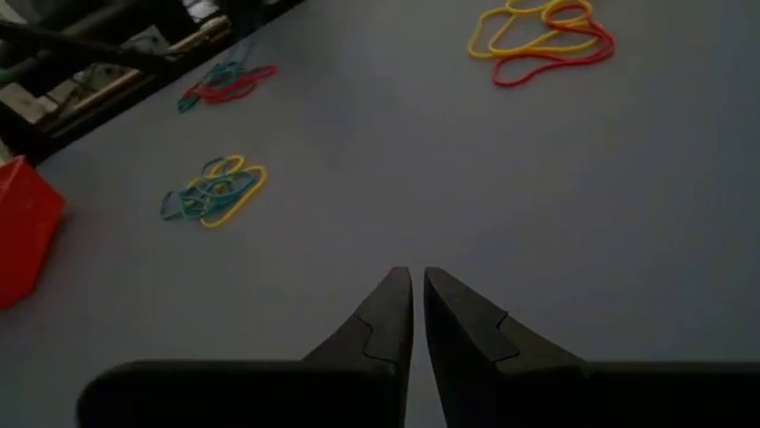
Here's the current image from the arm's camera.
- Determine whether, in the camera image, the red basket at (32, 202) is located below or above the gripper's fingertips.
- above
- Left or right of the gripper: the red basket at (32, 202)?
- left
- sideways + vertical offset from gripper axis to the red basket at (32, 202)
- left 355 mm / down 63 mm
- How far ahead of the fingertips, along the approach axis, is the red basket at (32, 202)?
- 260 mm
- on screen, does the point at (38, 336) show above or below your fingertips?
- below
